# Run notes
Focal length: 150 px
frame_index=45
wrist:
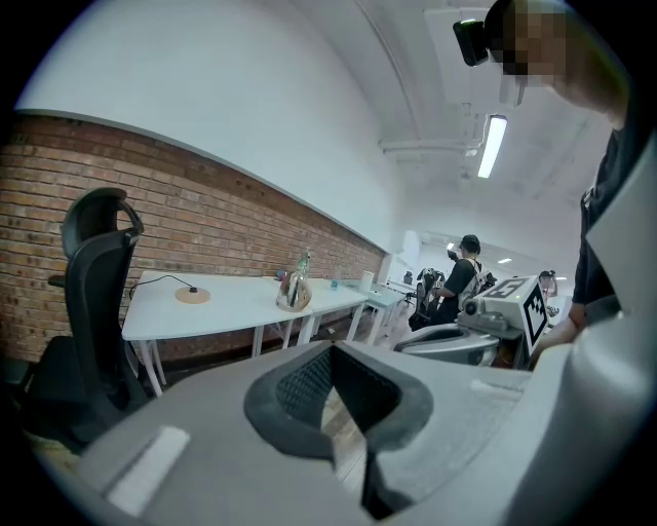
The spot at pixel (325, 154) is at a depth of 4 feet.
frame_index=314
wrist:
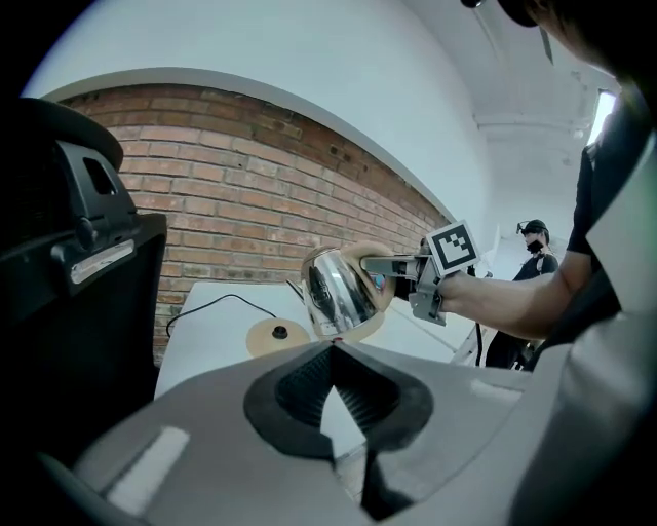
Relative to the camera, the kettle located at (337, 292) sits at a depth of 1 foot.
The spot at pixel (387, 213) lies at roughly 3 feet from the camera.
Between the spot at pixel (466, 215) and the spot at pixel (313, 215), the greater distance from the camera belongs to the spot at pixel (466, 215).
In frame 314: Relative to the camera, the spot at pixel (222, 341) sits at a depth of 1 foot.
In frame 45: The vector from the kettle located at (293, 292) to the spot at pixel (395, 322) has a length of 10 feet.
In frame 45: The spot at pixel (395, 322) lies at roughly 11 feet from the camera.
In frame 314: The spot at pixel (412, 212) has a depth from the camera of 3 feet.
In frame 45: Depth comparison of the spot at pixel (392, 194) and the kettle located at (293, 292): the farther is the spot at pixel (392, 194).
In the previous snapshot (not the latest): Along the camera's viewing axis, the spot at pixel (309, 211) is 5 feet out.
